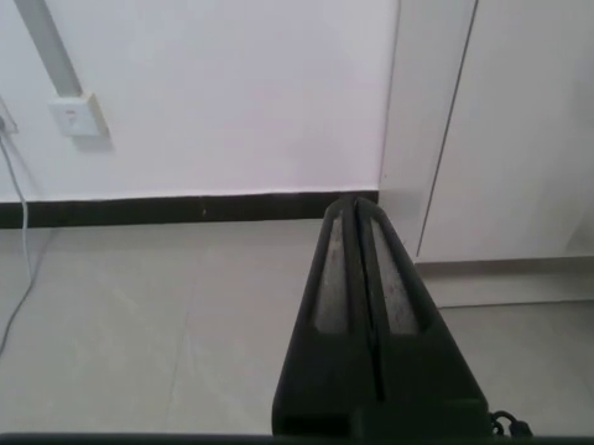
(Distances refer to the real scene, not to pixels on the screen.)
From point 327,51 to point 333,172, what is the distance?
0.741ft

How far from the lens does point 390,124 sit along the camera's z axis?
66.6cm

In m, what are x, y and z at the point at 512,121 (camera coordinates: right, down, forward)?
(0.239, -0.112, 0.433)

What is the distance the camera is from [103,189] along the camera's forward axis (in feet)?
2.580

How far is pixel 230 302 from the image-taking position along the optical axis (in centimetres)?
70.2

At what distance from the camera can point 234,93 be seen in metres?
0.671

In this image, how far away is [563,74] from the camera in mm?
400

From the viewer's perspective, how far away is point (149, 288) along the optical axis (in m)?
0.726

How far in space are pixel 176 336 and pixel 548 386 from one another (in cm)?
58.2

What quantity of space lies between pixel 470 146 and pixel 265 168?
1.334ft

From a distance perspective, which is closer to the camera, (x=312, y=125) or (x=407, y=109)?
(x=407, y=109)

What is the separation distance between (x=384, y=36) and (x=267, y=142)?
0.859 ft

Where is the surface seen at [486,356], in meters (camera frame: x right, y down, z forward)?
(0.300, 0.212, 0.614)

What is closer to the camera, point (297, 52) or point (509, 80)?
point (509, 80)

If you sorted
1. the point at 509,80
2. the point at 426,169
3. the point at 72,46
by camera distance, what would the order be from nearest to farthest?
the point at 509,80 < the point at 426,169 < the point at 72,46

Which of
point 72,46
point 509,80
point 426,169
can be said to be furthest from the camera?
point 72,46

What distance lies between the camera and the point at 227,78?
655 millimetres

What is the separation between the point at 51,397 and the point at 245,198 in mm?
445

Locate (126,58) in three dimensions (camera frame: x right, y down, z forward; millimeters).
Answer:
(-260, -251, 634)

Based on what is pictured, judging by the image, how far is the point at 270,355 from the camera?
0.630m

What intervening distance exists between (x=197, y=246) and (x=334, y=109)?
366mm

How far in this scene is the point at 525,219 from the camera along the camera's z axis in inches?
21.02
